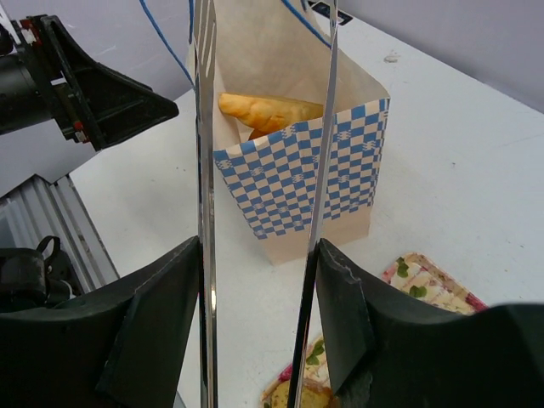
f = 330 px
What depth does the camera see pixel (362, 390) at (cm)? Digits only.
7.6

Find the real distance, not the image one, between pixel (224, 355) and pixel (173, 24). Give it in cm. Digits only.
62.5

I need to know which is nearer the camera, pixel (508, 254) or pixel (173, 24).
pixel (508, 254)

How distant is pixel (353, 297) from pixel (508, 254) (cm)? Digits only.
47.2

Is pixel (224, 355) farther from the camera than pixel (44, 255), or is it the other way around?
pixel (44, 255)

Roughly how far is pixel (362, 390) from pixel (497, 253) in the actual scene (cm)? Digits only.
47.1

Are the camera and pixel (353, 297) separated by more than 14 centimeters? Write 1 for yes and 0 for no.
0

